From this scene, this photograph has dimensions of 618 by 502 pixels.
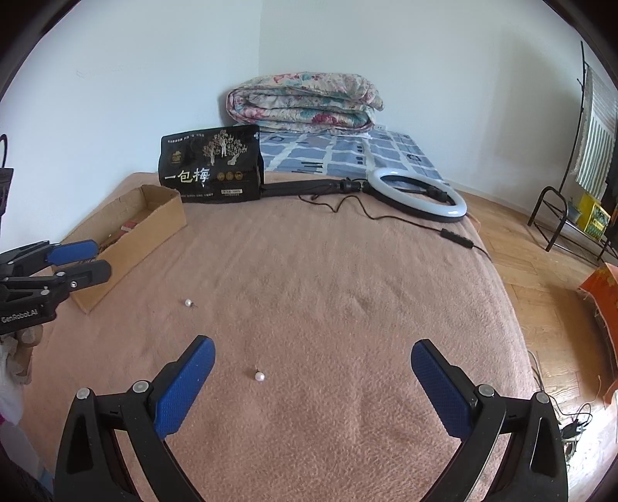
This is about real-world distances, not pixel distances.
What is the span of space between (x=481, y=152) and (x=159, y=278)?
1.856m

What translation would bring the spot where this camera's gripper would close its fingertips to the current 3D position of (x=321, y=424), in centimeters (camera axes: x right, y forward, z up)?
(0.9, 4.4, -9.9)

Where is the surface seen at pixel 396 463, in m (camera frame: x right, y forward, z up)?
(0.074, 0.142, -0.167)

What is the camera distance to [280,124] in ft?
3.217

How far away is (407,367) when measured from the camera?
21.2cm

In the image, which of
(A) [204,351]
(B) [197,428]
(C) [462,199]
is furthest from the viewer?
(C) [462,199]

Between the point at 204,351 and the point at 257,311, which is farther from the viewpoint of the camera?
the point at 257,311

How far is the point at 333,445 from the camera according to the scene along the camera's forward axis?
0.159m

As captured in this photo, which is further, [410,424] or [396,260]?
[396,260]

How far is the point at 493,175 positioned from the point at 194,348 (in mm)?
1955

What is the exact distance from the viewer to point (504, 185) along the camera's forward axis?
4.168 feet

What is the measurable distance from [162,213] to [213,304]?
187mm

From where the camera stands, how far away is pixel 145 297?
0.262 meters

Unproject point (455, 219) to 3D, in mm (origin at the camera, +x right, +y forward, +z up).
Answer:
(306, 425, 100)

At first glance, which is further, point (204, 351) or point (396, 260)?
point (396, 260)

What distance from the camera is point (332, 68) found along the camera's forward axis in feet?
3.550

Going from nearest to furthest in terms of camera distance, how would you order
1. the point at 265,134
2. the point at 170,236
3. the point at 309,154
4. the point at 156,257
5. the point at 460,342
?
the point at 460,342 → the point at 156,257 → the point at 170,236 → the point at 309,154 → the point at 265,134

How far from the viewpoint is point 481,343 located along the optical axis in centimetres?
22.6

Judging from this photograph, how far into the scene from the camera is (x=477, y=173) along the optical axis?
1.298m

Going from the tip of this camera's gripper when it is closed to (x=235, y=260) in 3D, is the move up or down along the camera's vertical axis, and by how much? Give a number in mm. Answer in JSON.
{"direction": "up", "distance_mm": 47}

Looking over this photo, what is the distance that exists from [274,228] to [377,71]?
4.564ft

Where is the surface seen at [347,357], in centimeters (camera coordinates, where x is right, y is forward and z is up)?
(3.7, 22.2, -8.9)

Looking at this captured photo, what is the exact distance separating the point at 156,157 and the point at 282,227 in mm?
677

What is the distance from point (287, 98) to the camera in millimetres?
898

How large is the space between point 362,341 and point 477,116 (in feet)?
5.575

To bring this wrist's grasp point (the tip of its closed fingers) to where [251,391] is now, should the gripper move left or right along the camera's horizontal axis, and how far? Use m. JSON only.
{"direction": "left", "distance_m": 0.055}

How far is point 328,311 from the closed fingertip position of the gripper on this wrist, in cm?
13.7
